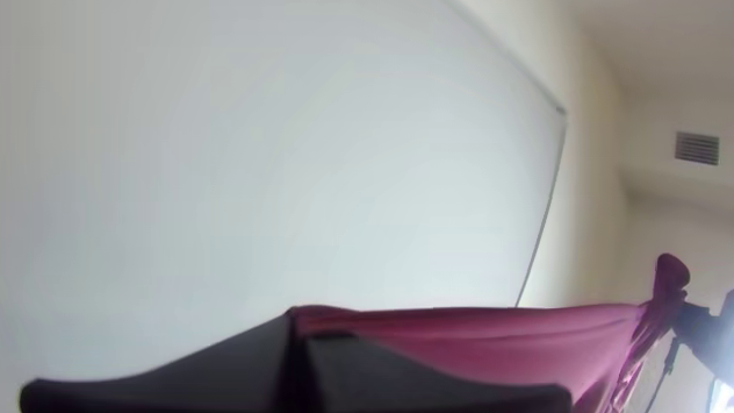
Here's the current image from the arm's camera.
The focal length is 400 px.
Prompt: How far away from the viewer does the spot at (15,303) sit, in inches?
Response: It's 17.7 inches away.

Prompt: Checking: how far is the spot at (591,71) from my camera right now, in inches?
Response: About 53.2 inches from the camera.

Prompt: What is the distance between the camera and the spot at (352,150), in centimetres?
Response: Somewhere near 77.4 centimetres.

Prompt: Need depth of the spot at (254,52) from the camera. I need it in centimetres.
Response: 64.0 centimetres from the camera.

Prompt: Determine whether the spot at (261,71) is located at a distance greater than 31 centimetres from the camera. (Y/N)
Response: Y

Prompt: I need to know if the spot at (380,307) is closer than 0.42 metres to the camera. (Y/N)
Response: N

